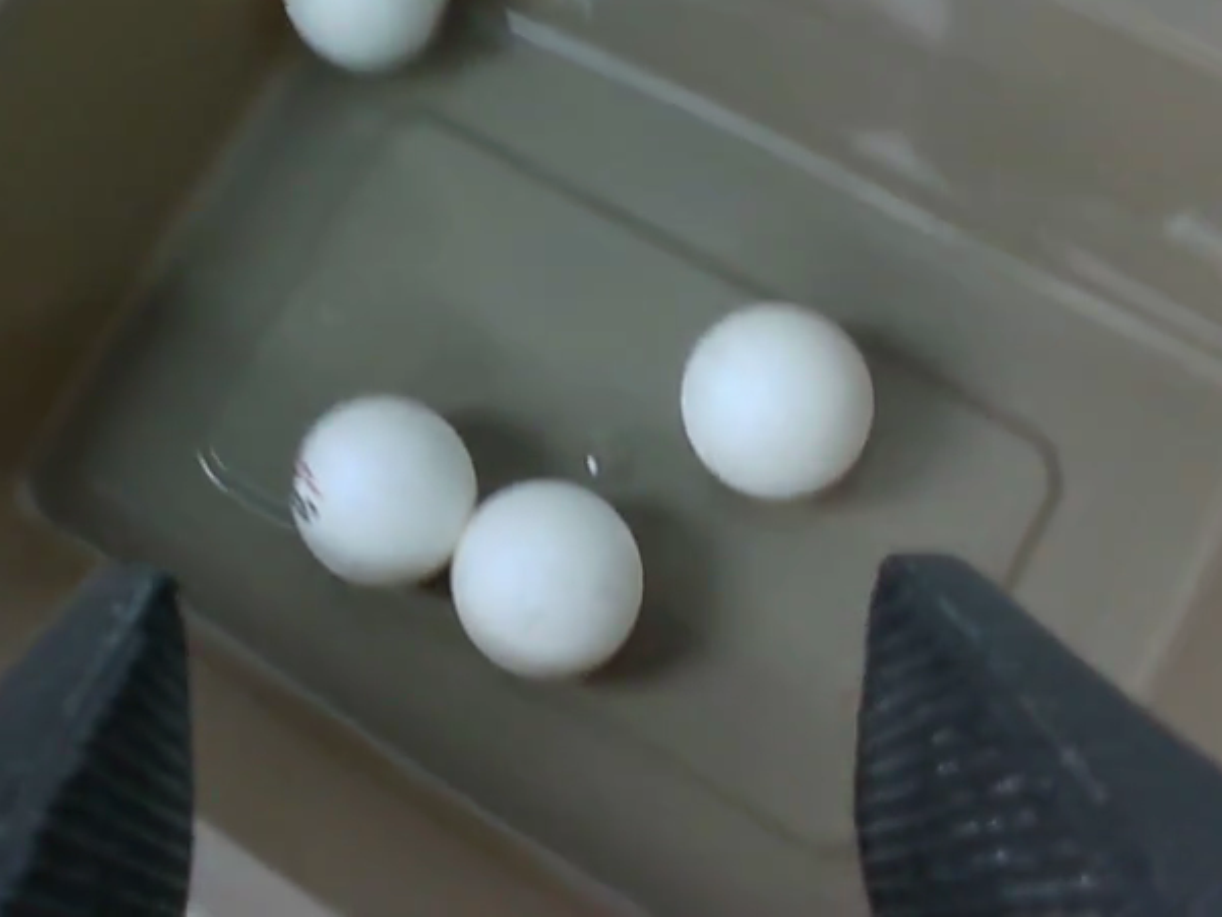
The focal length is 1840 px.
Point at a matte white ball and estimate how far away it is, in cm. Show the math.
Pixel: (545, 568)
Edge pixels: (547, 480), (547, 678)
Apparent size = 678 - 480 = 198 px
Physical size: about 4.0 cm
Distance = focal length * physical size / apparent size = 1840 * 4.0 / 198 = 37.2 cm
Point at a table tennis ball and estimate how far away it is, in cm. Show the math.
Pixel: (383, 493)
Edge pixels: (383, 397), (383, 584)
Apparent size = 584 - 397 = 187 px
Physical size: about 4.0 cm
Distance = focal length * physical size / apparent size = 1840 * 4.0 / 187 = 39.4 cm
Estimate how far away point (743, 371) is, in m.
0.38
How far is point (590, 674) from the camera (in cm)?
40.4
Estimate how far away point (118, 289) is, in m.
0.45
